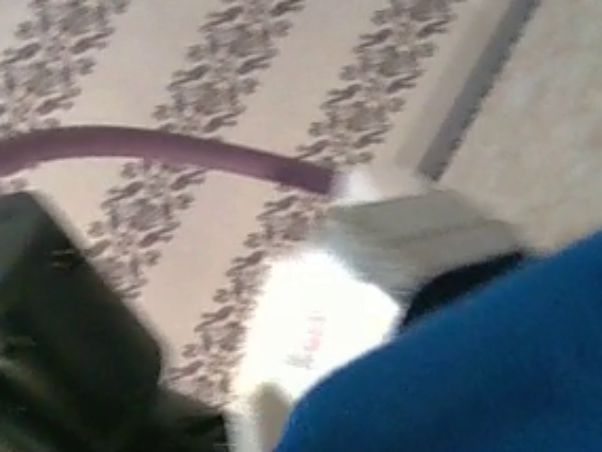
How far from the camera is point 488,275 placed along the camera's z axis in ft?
0.526

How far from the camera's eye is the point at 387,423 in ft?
0.342

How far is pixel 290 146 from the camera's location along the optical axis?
0.778 meters

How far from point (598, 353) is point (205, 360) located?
26.64 inches

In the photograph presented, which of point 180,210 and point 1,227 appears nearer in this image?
point 1,227

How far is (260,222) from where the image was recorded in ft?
2.557

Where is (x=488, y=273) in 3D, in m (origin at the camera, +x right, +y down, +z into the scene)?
(0.035, 0.009, 0.160)

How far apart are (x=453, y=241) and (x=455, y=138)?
0.635 meters

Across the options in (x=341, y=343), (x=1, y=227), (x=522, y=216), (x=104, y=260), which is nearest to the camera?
(x=341, y=343)

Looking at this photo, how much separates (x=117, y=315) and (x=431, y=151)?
62.1 cm

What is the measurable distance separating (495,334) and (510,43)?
2.345ft

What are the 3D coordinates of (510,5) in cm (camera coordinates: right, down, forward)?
(19.9, -21.1, 82.3)

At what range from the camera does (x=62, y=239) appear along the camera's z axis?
0.205 m

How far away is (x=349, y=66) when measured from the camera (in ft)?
2.576

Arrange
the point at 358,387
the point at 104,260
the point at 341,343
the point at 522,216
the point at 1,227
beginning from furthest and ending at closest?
the point at 104,260, the point at 522,216, the point at 1,227, the point at 341,343, the point at 358,387

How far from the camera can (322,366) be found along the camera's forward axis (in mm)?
159

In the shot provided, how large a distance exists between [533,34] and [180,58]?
0.996ft

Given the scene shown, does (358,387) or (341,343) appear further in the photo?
(341,343)

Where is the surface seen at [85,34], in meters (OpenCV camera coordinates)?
(-0.185, -0.163, 0.704)

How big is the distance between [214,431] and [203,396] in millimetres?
564

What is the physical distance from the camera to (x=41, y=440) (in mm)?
200

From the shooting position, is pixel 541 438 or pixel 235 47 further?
pixel 235 47

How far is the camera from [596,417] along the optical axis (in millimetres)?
123
